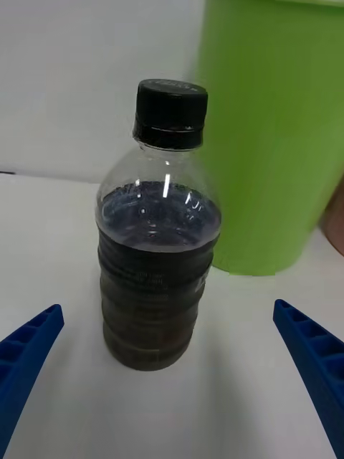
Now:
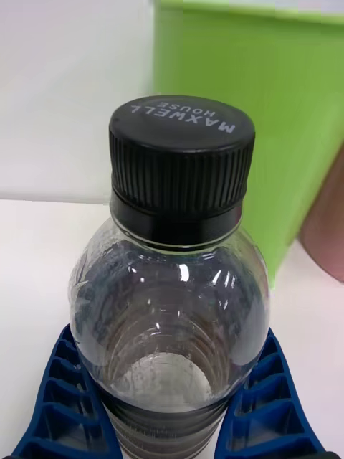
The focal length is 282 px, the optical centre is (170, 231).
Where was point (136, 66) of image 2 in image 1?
[182, 54]
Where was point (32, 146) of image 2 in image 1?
[80, 127]
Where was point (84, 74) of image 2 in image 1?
[133, 61]
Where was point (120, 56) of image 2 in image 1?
[167, 44]
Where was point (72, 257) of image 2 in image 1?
hidden
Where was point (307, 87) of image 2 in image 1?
out of view
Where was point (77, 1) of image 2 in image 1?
out of view
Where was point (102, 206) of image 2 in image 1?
hidden
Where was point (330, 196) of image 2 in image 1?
out of view
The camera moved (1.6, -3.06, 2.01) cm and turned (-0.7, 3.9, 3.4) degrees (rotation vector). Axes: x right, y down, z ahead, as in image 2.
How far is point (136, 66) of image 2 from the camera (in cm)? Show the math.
Match in image 1: (182, 54)
Lens distortion: small
Corrected for the turn = (182, 54) rotated by (0.7, -3.9, -3.4) degrees = (152, 49)
Disparity in y = 49 - 66 = -17 px
Pixels from centre = 49 - 231 = -182 px
Depth = (focal length × move down - pixels from centre × move ahead) / disparity = (282 × (-3.06) - (-182) × 2.01) / (-17) = (-862.92 - (-365.82)) / (-17) = -497.1 / (-17) = 29.2 cm
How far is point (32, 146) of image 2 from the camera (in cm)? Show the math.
Match in image 1: (80, 127)
Lens distortion: small
Corrected for the turn = (80, 127) rotated by (0.7, -3.9, -3.4) degrees = (52, 127)
Disparity in x = 52 - 32 = 20 px
Pixels from centre = 52 - 170 = -118 px
Depth = (focal length × move right - pixels from centre × move ahead) / disparity = (282 × 1.6 - (-118) × 2.01) / 20 = (451.2 - (-237.18)) / 20 = 688.38 / 20 = 34.4 cm
